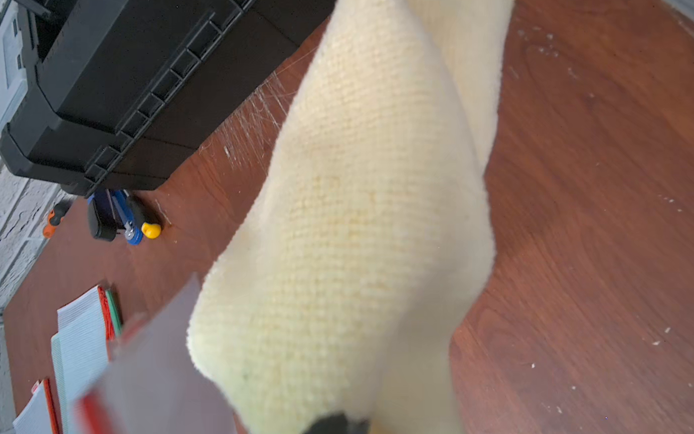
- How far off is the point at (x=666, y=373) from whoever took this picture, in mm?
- It's 226 mm away.
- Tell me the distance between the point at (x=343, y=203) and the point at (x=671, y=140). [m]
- It comes to 0.258 m.
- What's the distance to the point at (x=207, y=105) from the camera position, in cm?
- Looks like 36.0 cm.
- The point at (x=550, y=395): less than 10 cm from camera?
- No.
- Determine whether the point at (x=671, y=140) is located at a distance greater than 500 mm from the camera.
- No.
